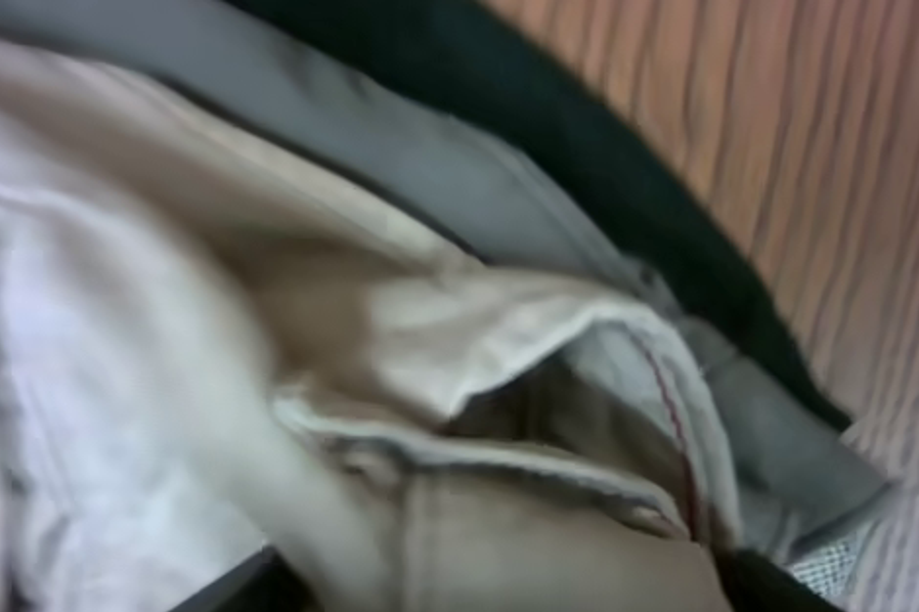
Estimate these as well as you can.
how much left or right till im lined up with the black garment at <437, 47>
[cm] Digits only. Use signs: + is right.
-1.5
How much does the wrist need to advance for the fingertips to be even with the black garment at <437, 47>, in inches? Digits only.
2.8
